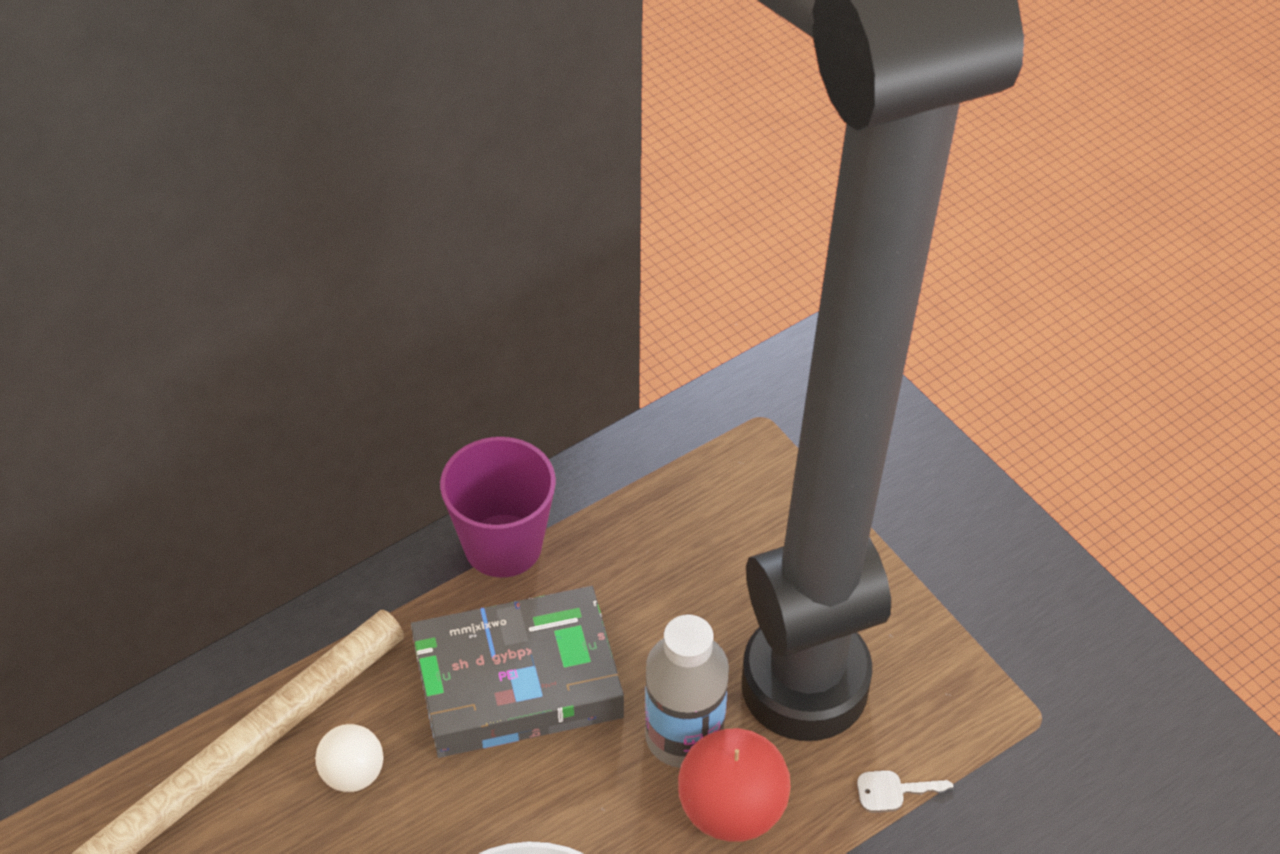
| the bottle near (684, 689) z-depth (centimetres) | 123 |
| range the key near (891, 790) to the ball near (349, 758) (centimetres) | 35 |
| camera depth of pixel (1199, 632) (centimetres) | 235 |
| farther of the ball near (349, 758) and pixel (162, 227) | pixel (162, 227) |
| the box near (517, 671) range from camera (centimetres) | 131 |
| the box near (517, 671) ↔ the bottle near (684, 689) distance (centimetres) | 13 |
| depth of the key near (891, 790) (centimetres) | 128 |
| depth at pixel (1180, 678) (centimetres) | 134 |
